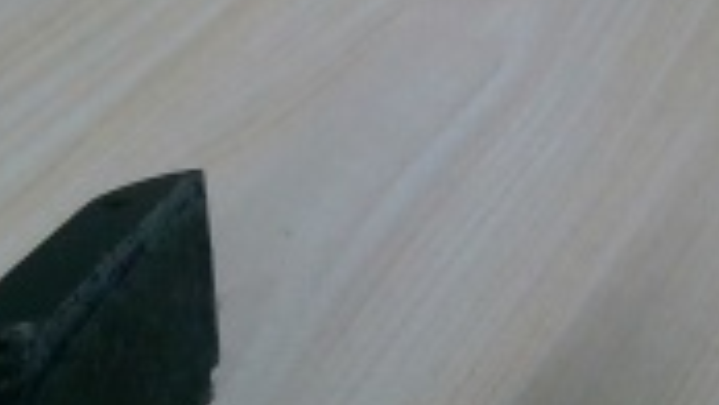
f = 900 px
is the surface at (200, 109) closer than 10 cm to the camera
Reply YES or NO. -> NO.
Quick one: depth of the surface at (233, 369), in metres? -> 0.170 m.
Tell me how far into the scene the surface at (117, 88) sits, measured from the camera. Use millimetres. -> 203 mm.
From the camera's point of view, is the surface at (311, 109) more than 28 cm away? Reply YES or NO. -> NO.
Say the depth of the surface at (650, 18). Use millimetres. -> 202 mm.
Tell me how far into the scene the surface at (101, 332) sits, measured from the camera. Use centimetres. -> 7.6 cm.
